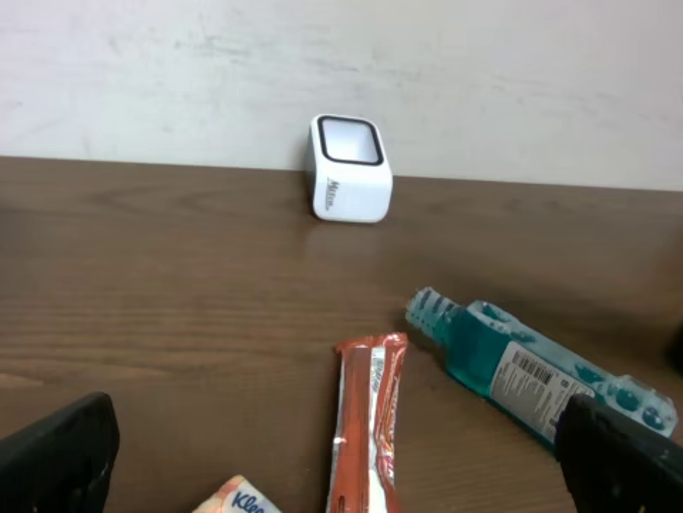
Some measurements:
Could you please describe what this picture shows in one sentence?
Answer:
A brown wood-grain surface against a pale wall holds a small white cube-like device, a bottle of teal liquid lying on its side, a reddish-brown wrapped packet and part of a Kleenex-style pack, with black gripper fingers at the lower corners.
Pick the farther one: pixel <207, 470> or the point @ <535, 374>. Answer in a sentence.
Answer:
The farther one is the point @ <535, 374>.
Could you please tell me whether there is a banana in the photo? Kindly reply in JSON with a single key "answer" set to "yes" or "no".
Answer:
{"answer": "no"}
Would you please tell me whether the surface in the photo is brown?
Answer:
Yes, the surface is brown.
